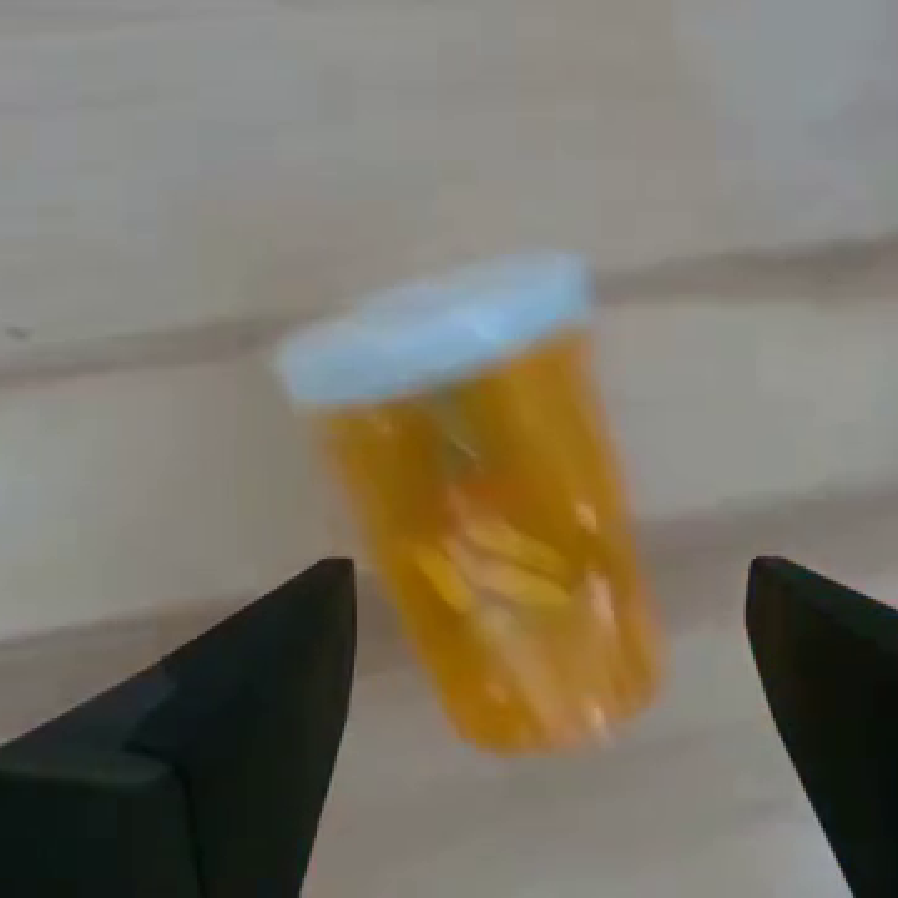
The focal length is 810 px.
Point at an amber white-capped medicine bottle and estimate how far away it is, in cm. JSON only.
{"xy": [440, 377], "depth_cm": 11.4}
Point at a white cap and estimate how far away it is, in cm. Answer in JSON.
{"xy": [372, 365], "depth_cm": 11.4}
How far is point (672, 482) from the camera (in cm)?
16.0
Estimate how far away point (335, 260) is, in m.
0.14
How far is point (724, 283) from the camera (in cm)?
15.2
